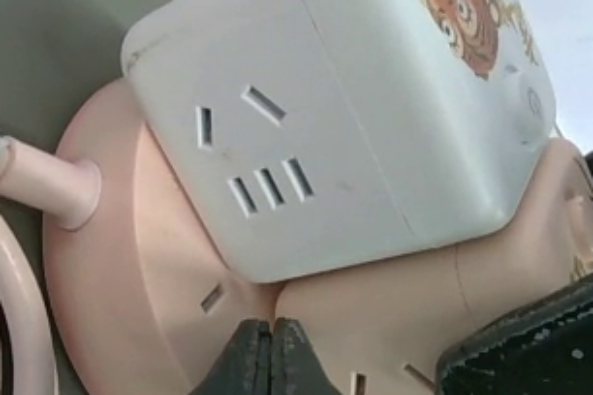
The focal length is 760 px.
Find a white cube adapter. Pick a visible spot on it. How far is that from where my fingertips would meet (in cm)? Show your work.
Where the fingertips would meet: at (268, 337), depth ≈ 14.9 cm
White cube adapter: at (345, 97), depth ≈ 11.8 cm
Forward = object depth - fingertip depth = 11.8 - 14.9 = -3.1 cm
Right of the fingertips ≈ 1.2 cm
Down from the fingertips ≈ -4.1 cm
Total distance = √(forward² + right² + down²) = √((-3.1)² + 1.2² + (-4.1)²) = 5.3 cm
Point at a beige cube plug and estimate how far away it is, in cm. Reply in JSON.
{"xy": [380, 320], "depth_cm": 14.1}
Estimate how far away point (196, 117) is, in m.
0.13
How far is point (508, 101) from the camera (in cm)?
13.2
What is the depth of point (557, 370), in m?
0.12
